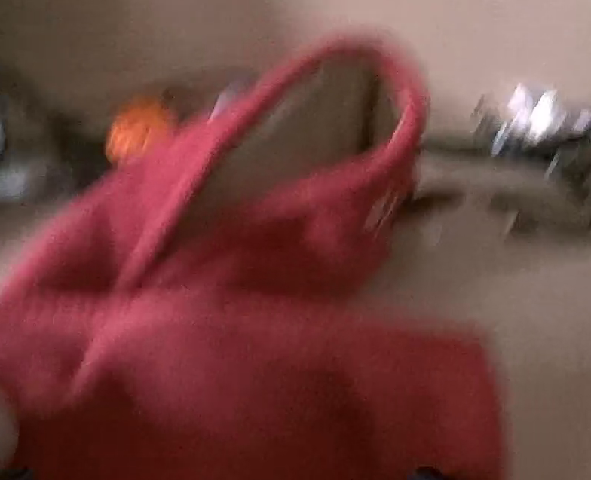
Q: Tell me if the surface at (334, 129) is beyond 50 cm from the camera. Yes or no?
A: no
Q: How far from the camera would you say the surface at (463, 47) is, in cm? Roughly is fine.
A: 43 cm
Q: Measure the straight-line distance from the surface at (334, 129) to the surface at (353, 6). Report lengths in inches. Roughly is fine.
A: 7 in
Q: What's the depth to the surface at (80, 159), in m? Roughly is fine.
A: 0.50 m
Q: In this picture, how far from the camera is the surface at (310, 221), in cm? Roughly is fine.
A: 28 cm
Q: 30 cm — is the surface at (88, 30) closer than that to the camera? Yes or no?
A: no
